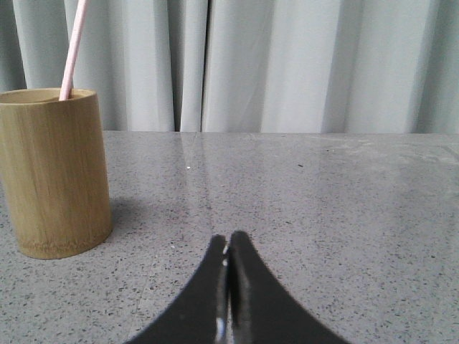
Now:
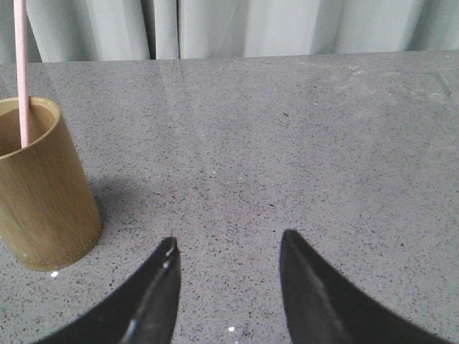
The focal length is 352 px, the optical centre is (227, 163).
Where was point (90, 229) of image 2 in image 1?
[100, 220]
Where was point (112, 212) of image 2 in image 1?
[123, 221]
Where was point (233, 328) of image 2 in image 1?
hidden
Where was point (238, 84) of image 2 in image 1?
[254, 146]
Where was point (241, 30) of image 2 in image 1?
[257, 111]
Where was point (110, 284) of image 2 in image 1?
[112, 272]
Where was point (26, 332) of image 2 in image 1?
[12, 306]
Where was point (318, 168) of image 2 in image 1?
[335, 199]
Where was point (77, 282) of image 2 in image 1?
[78, 268]
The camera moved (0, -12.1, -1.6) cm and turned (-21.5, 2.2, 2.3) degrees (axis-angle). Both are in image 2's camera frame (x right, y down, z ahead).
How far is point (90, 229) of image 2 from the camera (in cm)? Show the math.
Match in image 1: (100, 220)
Lens distortion: small
Corrected for the turn = (100, 220) rotated by (21.5, -2.2, -2.3) degrees = (83, 92)
Parallax in y = 92 - 229 = -137 px
Pixels from centre = 92 - 163 = -71 px
Depth = (focal length * move down - pixels from centre * move ahead) / parallax = (352 * (-12.1) - (-71) * (-1.6)) / (-137) = (-4259.2 - 113.6) / (-137) = -4372.8 / (-137) = 31.9 cm
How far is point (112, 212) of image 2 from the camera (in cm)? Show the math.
Match in image 1: (123, 221)
Lens distortion: small
Corrected for the turn = (123, 221) rotated by (21.5, -2.2, -2.3) degrees = (107, 92)
Parallax in y = 92 - 212 = -120 px
Pixels from centre = 92 - 163 = -71 px
Depth = (focal length * move down - pixels from centre * move ahead) / parallax = (352 * (-12.1) - (-71) * (-1.6)) / (-120) = (-4259.2 - 113.6) / (-120) = -4372.8 / (-120) = 36.4 cm
